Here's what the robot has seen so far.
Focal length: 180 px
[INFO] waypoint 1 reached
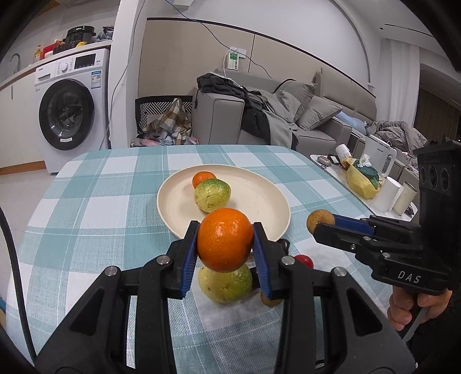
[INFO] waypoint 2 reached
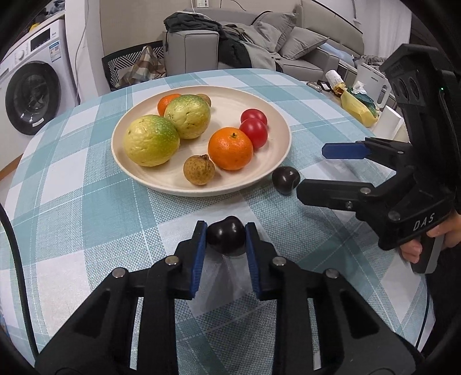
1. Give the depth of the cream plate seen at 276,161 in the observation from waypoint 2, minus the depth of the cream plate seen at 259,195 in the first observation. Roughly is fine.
-15 cm
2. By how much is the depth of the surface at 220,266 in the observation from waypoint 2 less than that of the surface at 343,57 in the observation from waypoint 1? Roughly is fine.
147 cm
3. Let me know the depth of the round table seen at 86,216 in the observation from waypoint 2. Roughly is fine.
13 cm
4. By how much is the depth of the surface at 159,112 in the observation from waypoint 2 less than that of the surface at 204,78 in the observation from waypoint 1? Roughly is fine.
78 cm
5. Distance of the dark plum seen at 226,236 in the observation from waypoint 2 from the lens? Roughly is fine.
11 cm
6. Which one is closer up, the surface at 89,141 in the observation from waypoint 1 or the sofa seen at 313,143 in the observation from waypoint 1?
the surface at 89,141 in the observation from waypoint 1
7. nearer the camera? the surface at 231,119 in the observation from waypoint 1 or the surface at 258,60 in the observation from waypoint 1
the surface at 231,119 in the observation from waypoint 1
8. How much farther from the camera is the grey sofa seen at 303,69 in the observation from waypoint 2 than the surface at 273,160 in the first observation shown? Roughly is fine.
55 cm
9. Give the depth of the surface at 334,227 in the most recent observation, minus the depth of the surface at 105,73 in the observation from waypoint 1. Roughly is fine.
-60 cm
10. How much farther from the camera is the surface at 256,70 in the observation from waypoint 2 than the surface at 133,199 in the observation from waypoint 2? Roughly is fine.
28 cm
